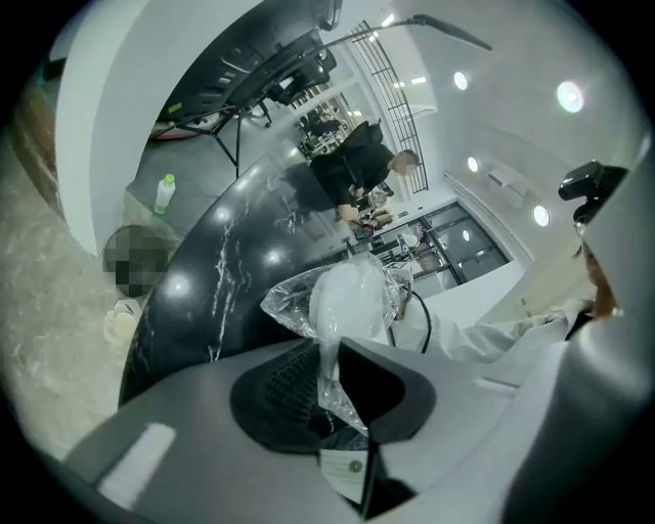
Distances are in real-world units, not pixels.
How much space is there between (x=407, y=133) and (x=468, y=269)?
5.24m

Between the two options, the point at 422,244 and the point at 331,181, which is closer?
the point at 331,181

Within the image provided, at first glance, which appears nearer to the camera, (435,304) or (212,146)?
(212,146)

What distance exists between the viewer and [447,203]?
5.28 metres

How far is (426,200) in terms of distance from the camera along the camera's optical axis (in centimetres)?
575.7

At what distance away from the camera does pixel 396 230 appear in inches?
243.07

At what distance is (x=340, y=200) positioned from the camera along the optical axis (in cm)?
130.7

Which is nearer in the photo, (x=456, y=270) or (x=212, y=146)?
(x=212, y=146)

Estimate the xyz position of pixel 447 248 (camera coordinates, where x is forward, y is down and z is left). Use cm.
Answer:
(475.3, -51.1, -437.2)

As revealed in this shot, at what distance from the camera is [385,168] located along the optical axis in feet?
4.02

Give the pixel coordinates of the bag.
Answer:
(291, 305)

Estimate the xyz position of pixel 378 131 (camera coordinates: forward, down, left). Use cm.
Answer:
(121.2, -129.1, -50.4)

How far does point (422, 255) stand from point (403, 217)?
1.86 metres

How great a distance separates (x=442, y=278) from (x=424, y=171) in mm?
4484

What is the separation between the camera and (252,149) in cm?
118.2

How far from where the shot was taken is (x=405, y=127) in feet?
13.44

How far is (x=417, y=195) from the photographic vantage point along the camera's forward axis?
6075mm

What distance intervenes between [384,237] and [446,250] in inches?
99.04

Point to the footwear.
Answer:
[348,303]
